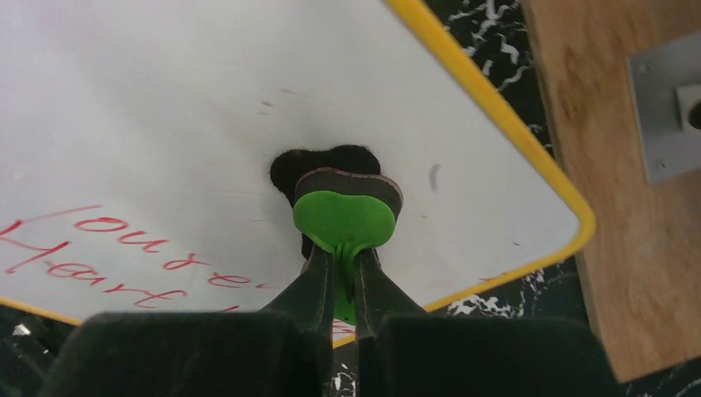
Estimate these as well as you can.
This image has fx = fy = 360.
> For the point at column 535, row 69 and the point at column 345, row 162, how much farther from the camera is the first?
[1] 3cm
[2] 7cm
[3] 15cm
3
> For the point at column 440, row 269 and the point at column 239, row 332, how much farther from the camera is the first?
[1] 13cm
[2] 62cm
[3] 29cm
1
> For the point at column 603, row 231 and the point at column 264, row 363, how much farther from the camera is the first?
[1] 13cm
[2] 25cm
2
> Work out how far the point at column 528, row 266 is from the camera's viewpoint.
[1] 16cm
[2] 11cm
1
